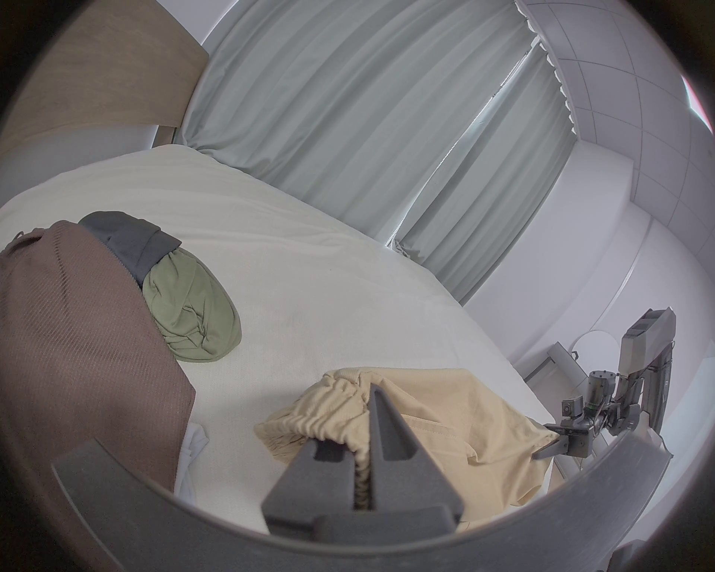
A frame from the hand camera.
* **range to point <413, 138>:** 945 mm
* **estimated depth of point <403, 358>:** 365 mm
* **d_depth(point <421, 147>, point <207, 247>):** 712 mm
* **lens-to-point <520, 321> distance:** 1643 mm
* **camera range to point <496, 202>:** 1396 mm
